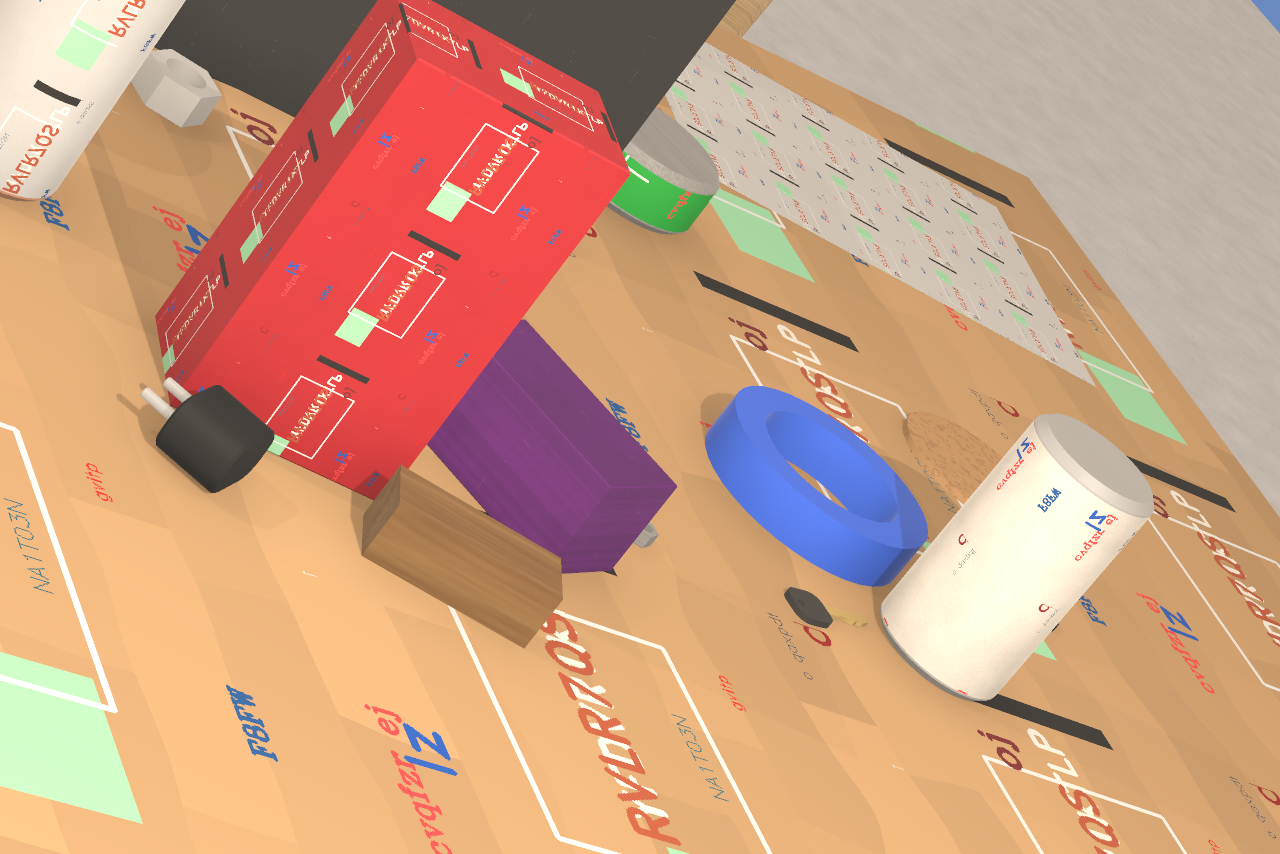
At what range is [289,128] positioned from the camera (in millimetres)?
1361

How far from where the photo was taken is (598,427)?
4.763 feet

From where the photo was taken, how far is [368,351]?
1350mm

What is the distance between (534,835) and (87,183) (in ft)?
1.20

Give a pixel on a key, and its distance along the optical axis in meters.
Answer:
[819, 611], 1.566 meters

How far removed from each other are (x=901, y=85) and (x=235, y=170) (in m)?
3.86

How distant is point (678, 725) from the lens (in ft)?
4.59

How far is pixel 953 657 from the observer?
157.8 cm

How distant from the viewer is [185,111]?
1.56 meters

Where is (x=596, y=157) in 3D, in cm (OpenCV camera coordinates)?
(-1.6, -10.0, 132.3)

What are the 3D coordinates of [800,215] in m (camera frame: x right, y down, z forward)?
(0.090, -0.119, 2.000)

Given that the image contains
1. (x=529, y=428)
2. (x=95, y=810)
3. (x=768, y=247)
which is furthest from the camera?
(x=768, y=247)

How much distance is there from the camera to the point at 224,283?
135.1 cm

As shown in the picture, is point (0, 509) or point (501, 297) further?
point (501, 297)

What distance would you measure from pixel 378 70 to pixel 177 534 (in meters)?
0.19

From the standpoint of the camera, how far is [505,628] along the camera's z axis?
4.477 ft

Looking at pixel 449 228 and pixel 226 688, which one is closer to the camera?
pixel 226 688

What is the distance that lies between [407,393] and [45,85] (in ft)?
0.60
